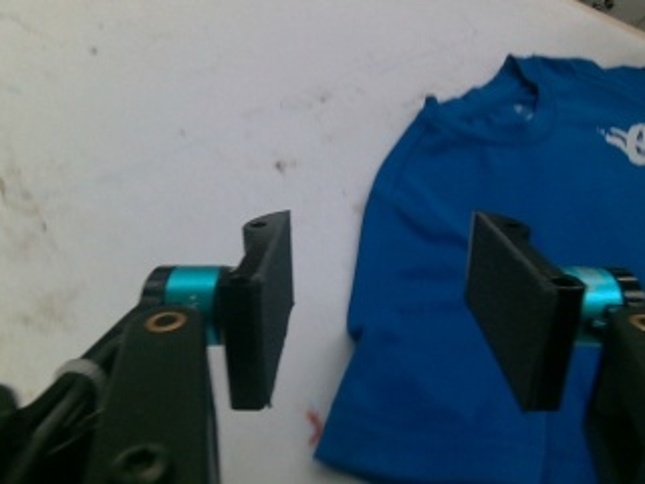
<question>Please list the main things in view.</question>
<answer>A blue shirt, black gripper jaws and a pale surface.</answer>
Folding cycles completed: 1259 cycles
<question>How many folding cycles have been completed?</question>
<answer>A total of 1259 folding cycles have been completed.</answer>
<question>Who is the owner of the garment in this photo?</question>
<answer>The photo does not show who owns the garment.</answer>
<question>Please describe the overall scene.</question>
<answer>A blue shirt with a white printed mark lies on a pale, slightly stained surface. Two black gripper jaws with teal fittings extend into the view from the lower left and lower right.</answer>
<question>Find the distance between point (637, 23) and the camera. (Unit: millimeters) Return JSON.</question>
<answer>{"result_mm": 2459}</answer>
